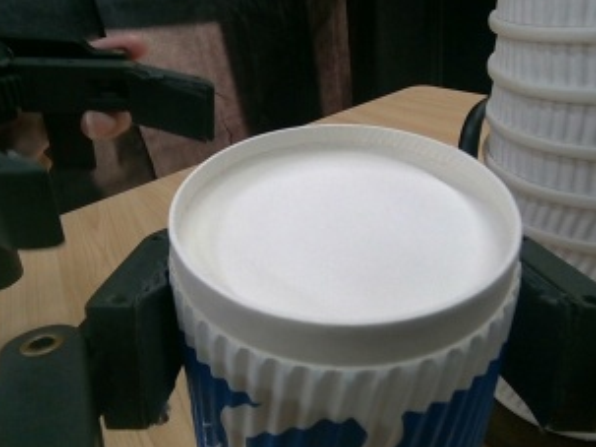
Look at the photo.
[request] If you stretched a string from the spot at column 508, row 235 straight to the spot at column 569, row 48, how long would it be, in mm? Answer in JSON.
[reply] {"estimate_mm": 70}
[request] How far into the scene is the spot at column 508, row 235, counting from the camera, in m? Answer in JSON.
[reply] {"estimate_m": 0.067}
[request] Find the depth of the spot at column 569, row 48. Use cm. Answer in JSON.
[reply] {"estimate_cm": 10.7}
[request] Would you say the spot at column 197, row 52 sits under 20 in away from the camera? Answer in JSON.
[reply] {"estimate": false}
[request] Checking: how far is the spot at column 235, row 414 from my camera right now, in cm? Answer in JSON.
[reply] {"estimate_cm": 6.2}
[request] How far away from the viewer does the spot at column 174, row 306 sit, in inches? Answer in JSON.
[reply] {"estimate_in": 3.0}
